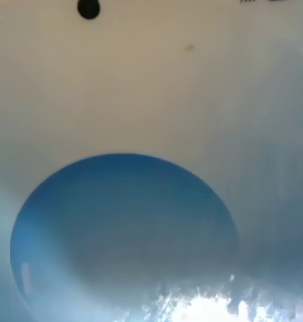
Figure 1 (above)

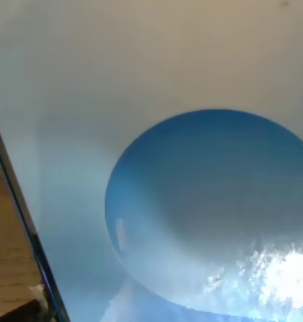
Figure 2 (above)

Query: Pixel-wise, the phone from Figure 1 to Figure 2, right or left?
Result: right
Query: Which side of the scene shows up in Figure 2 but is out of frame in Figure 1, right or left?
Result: left
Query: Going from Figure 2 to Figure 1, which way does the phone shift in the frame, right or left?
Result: left
